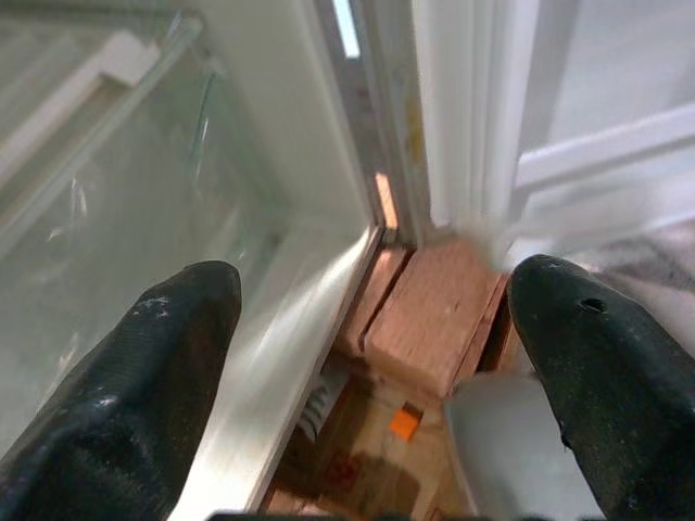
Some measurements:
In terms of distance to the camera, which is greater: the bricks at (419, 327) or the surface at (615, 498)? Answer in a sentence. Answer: The bricks at (419, 327) are more distant.
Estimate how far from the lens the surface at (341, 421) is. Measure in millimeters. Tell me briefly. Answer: About 611 mm from the camera.
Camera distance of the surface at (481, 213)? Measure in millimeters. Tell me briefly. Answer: Around 308 mm.
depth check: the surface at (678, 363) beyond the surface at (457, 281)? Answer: Nope.
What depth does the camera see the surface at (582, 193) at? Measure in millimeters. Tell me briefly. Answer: Roughly 296 mm.
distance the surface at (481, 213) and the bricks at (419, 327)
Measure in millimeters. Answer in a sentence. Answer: I get 182 mm.
